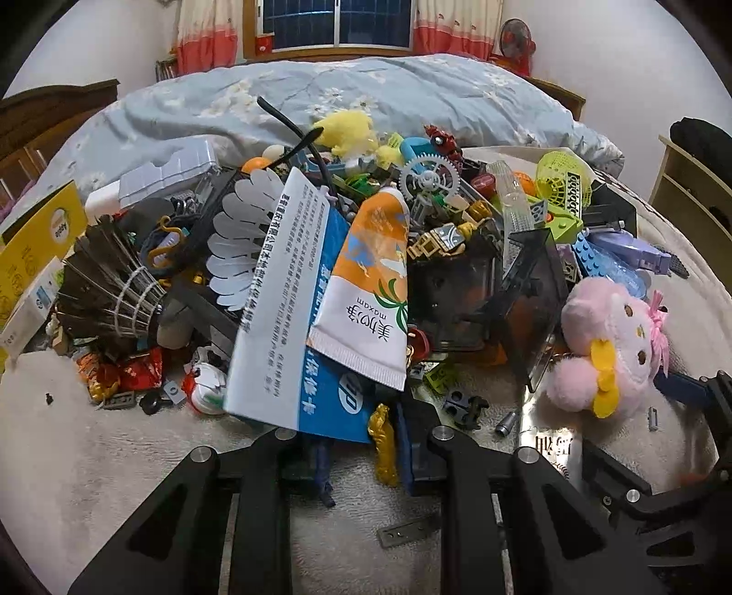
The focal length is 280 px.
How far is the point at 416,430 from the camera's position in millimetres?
82

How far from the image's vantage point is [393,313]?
112mm

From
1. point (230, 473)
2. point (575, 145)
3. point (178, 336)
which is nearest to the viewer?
point (230, 473)

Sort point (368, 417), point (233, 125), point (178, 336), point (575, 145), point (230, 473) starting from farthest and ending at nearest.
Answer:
point (575, 145), point (233, 125), point (178, 336), point (368, 417), point (230, 473)

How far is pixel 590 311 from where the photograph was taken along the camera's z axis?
96mm

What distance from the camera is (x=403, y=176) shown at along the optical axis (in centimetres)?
18.0

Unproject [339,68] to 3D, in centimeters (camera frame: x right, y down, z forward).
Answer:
(-5.3, -47.2, 40.5)

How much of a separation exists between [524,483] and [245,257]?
0.160 m

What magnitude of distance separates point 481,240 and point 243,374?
0.407 ft

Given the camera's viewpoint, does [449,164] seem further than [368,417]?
Yes

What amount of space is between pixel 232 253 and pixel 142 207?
0.127 metres

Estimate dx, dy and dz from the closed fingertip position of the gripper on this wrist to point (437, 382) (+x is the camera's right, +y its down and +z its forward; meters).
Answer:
(0.032, -0.001, -0.008)

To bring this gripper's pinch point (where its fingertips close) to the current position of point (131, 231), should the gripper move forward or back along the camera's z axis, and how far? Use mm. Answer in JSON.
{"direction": "forward", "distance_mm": 32}

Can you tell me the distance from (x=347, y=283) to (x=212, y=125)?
0.425m

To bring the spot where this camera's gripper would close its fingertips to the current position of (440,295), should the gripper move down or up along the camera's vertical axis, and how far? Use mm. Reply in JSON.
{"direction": "up", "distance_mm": 41}

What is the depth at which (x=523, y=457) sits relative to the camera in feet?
0.210

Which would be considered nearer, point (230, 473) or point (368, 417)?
point (230, 473)

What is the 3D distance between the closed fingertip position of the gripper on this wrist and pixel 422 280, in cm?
5.7

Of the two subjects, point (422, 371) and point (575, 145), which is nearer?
point (422, 371)

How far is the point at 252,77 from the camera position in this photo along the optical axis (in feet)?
1.264

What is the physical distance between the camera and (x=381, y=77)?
415 millimetres

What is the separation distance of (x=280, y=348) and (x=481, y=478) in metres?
0.067

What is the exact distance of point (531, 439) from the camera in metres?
0.098

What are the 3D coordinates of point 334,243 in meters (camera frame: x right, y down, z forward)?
(-0.013, -0.026, 0.111)

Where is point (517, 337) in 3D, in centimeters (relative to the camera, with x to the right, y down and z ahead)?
(6.3, 1.2, 10.6)

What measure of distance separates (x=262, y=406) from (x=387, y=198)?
0.114 meters

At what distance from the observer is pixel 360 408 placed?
9.5 centimetres
